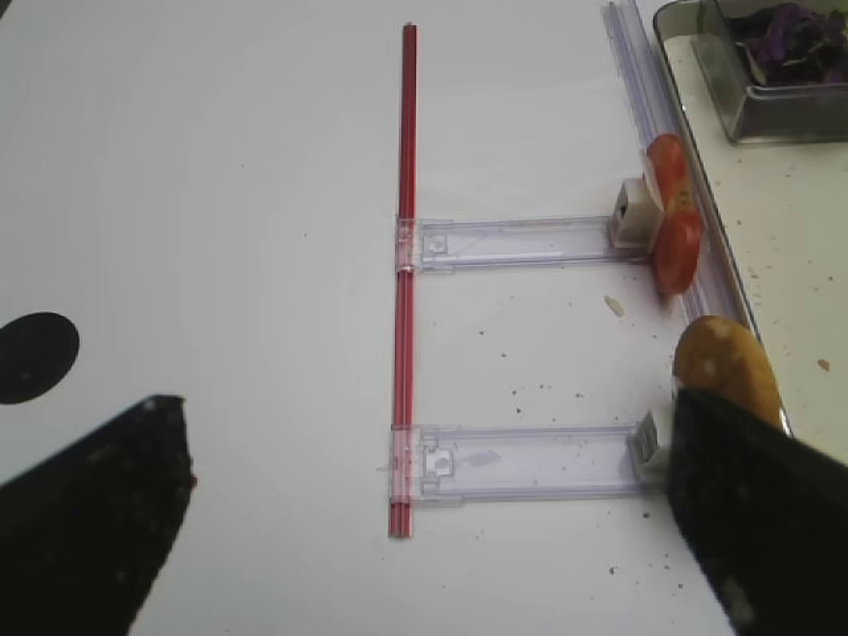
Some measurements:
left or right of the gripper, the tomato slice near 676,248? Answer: Right
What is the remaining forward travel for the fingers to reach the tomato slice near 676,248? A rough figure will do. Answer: 0.22 m
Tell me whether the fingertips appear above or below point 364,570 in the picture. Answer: Above
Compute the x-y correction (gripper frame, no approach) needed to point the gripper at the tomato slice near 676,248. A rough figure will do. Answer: 0.13 m to the right; 0.04 m down
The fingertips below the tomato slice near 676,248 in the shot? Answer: Yes
